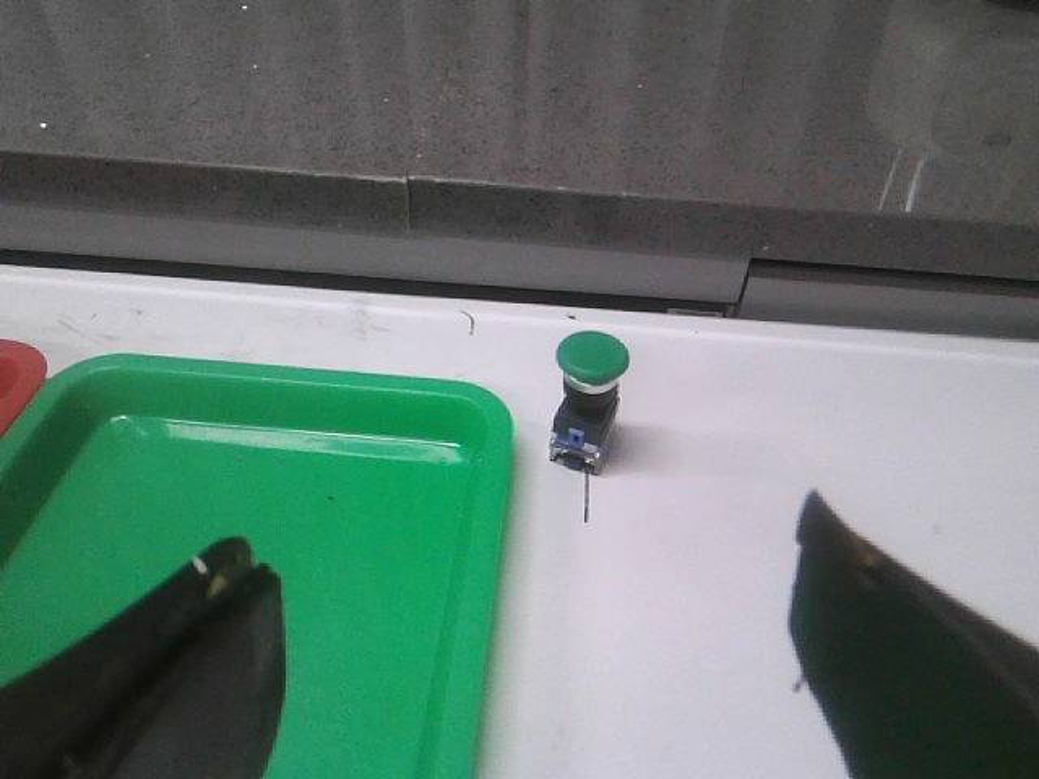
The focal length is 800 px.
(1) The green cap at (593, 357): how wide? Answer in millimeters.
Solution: around 37 millimeters
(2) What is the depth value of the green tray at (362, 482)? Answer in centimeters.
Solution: around 43.6 centimeters
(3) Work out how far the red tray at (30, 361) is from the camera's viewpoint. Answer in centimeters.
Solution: around 45.9 centimeters
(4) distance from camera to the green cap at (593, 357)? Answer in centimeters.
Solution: around 40.9 centimeters
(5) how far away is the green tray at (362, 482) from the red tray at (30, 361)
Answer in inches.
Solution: around 8.1 inches
